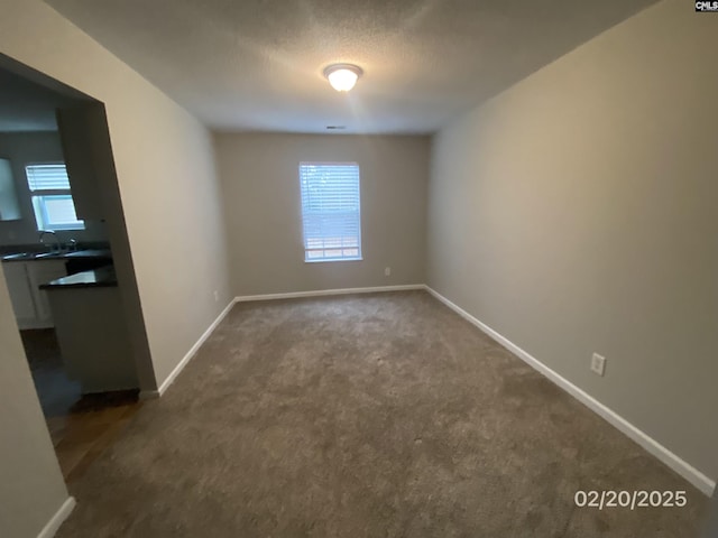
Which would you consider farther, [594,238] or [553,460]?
[594,238]

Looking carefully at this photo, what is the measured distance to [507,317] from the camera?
9.78ft

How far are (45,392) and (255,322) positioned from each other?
1.84 meters

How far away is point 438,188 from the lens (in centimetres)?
435

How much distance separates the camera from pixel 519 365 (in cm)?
270

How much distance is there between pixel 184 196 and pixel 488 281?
10.3 ft

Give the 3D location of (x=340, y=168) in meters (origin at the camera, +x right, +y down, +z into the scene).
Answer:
(-0.27, -1.47, 4.59)

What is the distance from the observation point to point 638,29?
65.6 inches

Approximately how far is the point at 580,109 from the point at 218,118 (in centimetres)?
336

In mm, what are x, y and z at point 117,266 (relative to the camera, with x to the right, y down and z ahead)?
(-1643, -19, 2137)

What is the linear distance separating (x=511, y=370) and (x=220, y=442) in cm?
224

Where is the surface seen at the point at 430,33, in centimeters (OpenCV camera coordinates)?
(41, -135, 180)

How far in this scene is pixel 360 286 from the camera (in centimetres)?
495

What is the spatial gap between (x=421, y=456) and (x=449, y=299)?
105 inches

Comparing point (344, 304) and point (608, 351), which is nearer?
point (608, 351)

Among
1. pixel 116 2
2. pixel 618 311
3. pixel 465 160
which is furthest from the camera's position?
pixel 465 160

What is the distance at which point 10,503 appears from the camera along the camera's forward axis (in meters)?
1.18

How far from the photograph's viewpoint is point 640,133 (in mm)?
1697

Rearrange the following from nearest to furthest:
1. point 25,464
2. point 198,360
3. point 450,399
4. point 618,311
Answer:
1. point 25,464
2. point 618,311
3. point 450,399
4. point 198,360

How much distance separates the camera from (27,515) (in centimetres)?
125

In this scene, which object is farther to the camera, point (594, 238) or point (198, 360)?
point (198, 360)

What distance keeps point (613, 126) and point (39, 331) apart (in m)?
5.81

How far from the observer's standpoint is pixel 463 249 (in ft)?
12.3
